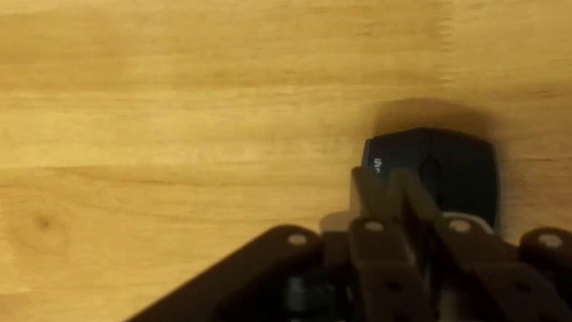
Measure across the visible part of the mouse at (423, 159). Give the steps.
Physical span ≈ 5.4 cm
Edge pixels: (369, 139), (498, 188)
Span in the image = sqrt((498 - 369)^2 + (188 - 139)^2) = 138 px
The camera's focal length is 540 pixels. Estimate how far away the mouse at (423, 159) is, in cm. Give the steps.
Distance from the camera = focal length * physical span / span in the image = 540 * 5.4 / 138 = 21.1 cm
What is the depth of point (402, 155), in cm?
21.5
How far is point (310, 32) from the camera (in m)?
0.23
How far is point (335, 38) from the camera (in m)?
0.23
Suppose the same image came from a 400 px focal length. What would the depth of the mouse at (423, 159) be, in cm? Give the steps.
Distance from the camera = focal length * physical span / span in the image = 400 * 5.4 / 138 = 15.7 cm
